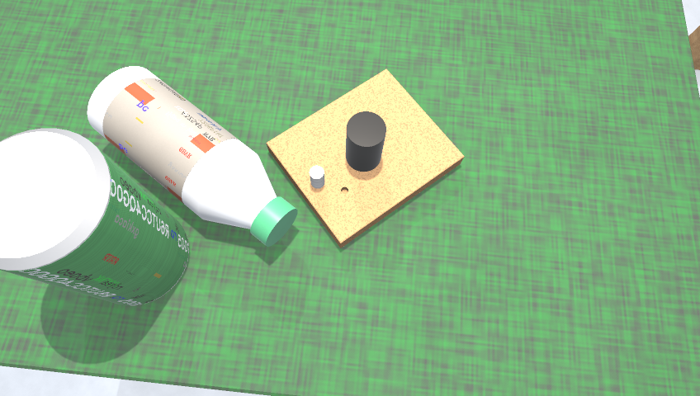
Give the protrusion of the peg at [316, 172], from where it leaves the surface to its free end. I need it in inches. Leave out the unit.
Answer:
0.7
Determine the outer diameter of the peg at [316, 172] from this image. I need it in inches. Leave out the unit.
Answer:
0.4
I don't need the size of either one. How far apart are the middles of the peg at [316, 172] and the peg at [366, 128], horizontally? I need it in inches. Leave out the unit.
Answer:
1.5
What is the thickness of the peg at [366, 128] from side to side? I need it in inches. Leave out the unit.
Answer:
1.0
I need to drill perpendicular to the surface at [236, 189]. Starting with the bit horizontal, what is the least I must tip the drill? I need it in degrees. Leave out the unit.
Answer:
63
